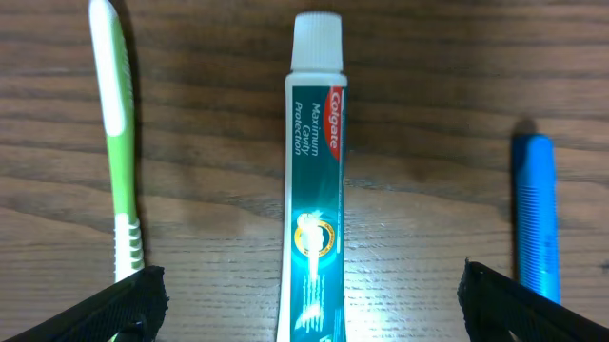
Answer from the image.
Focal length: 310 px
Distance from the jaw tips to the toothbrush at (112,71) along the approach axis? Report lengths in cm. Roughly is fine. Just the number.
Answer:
5
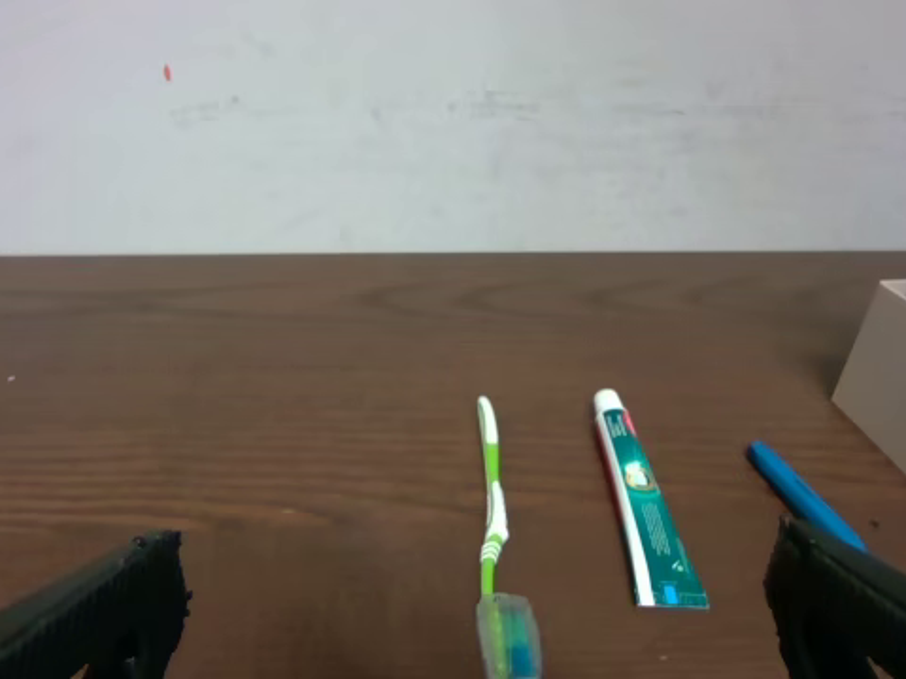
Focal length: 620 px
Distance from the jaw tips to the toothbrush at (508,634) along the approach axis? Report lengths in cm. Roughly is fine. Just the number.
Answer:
10
